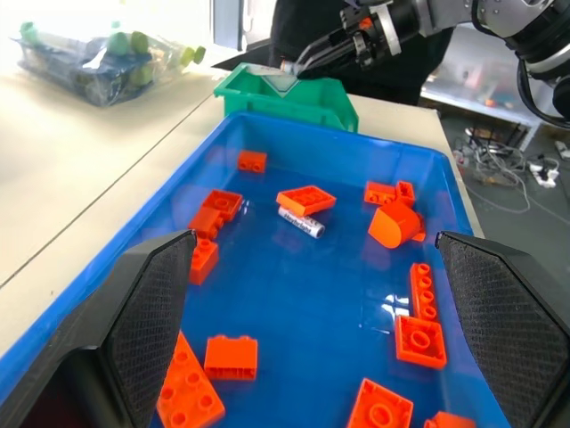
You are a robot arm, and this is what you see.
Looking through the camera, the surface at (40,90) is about 50.7 centimetres away.
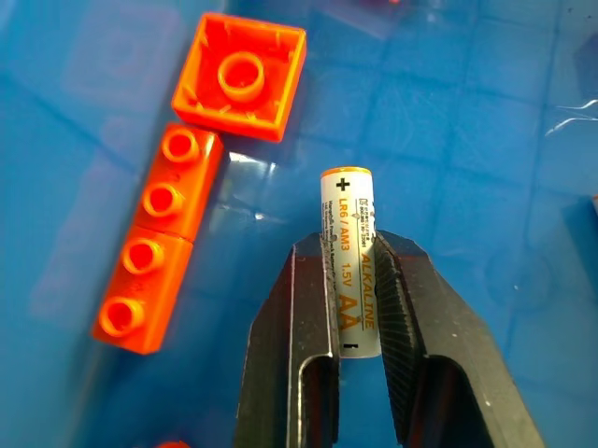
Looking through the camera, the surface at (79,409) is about 10.8 centimetres away.
